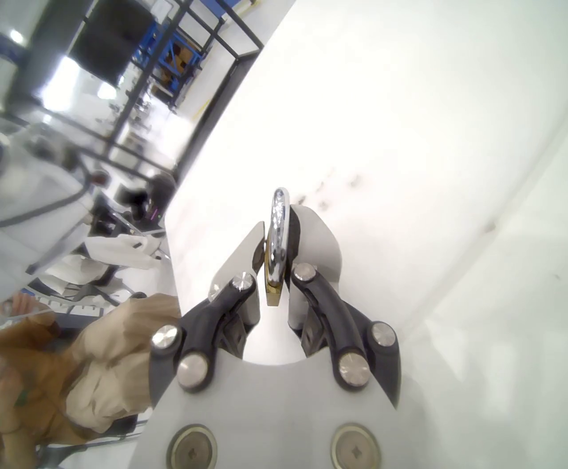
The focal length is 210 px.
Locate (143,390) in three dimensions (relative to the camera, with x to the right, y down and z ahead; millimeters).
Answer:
(-343, 417, 521)

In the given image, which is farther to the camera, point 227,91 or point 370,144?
point 227,91

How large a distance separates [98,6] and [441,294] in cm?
331.9

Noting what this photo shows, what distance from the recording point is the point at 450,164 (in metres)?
0.113

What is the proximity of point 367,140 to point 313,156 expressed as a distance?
0.163 ft

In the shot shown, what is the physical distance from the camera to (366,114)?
16.5 centimetres

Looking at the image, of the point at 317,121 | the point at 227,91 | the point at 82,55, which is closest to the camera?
the point at 317,121

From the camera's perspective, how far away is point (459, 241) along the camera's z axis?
0.100 m

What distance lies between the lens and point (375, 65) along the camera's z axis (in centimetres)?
17.4

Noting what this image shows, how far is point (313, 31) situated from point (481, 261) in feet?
1.065

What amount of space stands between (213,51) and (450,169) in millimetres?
4012

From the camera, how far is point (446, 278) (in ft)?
0.325

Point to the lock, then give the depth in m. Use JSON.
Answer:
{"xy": [274, 288], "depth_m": 0.093}

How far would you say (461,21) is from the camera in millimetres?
130

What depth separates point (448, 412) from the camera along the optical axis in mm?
82

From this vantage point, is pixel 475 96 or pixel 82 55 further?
pixel 82 55

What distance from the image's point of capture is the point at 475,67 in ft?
0.382

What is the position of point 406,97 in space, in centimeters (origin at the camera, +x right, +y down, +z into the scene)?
(9.1, -9.1, 14.4)
